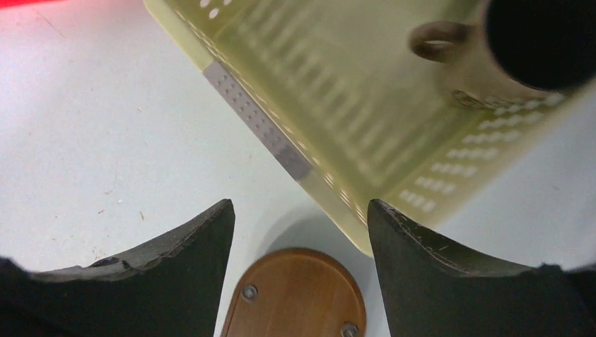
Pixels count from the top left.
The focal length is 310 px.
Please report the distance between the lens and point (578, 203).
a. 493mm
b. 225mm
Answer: b.
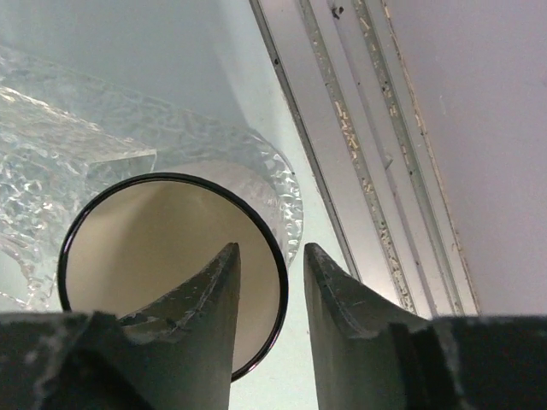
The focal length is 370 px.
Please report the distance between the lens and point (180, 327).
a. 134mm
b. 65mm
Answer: b.
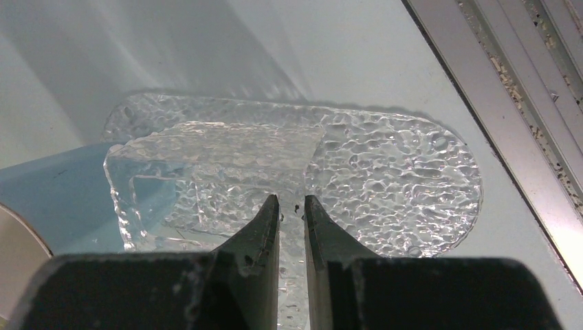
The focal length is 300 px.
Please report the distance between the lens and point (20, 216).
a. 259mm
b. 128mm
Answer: b.
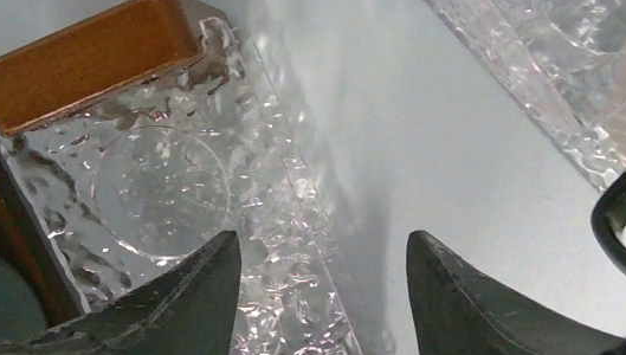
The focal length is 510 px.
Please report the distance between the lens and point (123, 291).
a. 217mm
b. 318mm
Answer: a.
